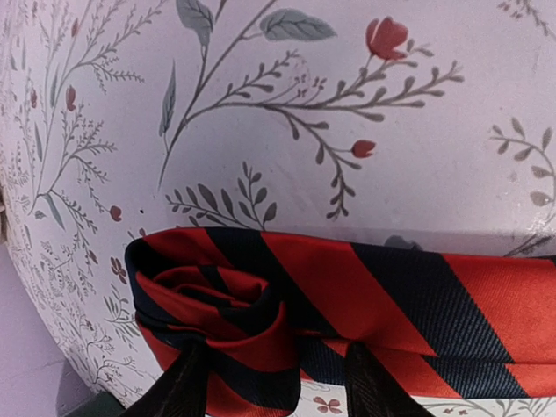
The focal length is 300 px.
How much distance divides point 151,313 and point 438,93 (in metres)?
0.108

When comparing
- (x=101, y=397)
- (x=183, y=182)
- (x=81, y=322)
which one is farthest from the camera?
(x=101, y=397)

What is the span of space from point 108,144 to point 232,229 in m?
0.083

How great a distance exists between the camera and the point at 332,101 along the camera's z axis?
0.254 ft

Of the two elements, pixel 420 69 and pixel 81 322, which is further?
pixel 81 322

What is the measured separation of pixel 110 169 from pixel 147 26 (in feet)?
0.236

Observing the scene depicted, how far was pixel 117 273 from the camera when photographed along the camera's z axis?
16.1 centimetres

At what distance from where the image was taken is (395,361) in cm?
8.4

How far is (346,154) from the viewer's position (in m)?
0.080

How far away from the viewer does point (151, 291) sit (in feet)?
0.286

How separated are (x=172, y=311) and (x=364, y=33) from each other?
9.8cm

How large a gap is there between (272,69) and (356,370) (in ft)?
0.304

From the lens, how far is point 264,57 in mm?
82

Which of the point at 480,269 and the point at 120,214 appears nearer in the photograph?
the point at 480,269

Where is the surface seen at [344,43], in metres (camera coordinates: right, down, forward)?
(0.018, -0.044, 0.070)

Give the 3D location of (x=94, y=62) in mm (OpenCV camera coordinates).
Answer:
(-92, -73, 118)

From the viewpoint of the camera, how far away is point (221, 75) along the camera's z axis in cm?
9.0

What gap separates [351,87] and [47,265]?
31.9 centimetres

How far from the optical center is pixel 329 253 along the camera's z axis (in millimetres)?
82

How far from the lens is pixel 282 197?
0.307 feet

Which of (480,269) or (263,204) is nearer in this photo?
(480,269)

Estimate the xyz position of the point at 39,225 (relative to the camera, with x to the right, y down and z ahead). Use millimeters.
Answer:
(-223, 16, 220)

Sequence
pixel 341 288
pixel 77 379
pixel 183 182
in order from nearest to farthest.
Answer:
1. pixel 341 288
2. pixel 183 182
3. pixel 77 379
